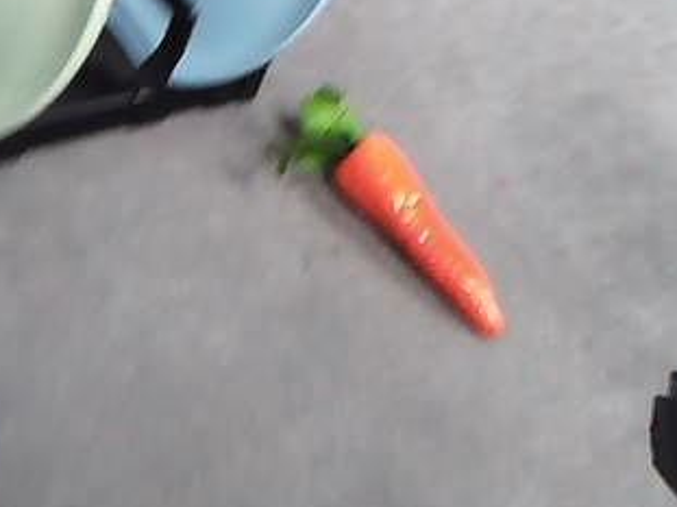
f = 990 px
Taking 29 centimetres as the threshold, is the spot at 573,431 beyond it from the camera?
A) Yes B) No
A
If I'm looking through this camera, how far away is the spot at 321,458?
A) 124.2 centimetres B) 47.2 centimetres C) 76.6 centimetres
B
Out of the spot at 125,225 and the spot at 27,373, which is closer in?
A) the spot at 27,373 B) the spot at 125,225
A
Estimate depth: the spot at 521,42.
A) 116.7 centimetres B) 79.0 centimetres C) 172.3 centimetres
B
Estimate how far the spot at 321,458 lies from the spot at 27,373 in the physical scene.
A) 14.1 centimetres B) 35.9 centimetres C) 57.3 centimetres D) 22.5 centimetres
A
What distance is there between the spot at 429,449 and the spot at 105,316?
A) 38.2 centimetres B) 84.0 centimetres C) 17.4 centimetres D) 7.9 centimetres
C
How far off is the spot at 429,449 from whoever took this picture?
A) 107.4 centimetres B) 496.4 centimetres C) 230.9 centimetres D) 50.0 centimetres
D
